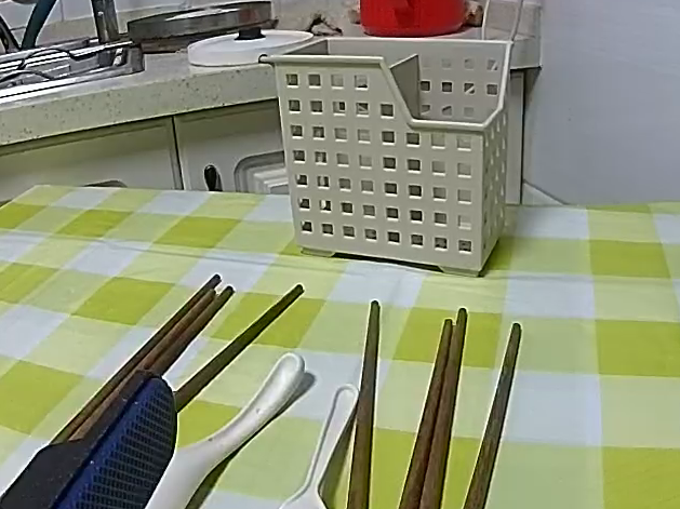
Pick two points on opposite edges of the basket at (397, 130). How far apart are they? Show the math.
Physical size ≈ 16.3 cm
Edge pixels: (386, 260), (388, 39)
Size in pixels = √((388 − 386)² + (260 − 39)²) = 221 px
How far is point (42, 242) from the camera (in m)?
0.509
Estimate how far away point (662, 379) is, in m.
0.334
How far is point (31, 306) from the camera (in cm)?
40.7
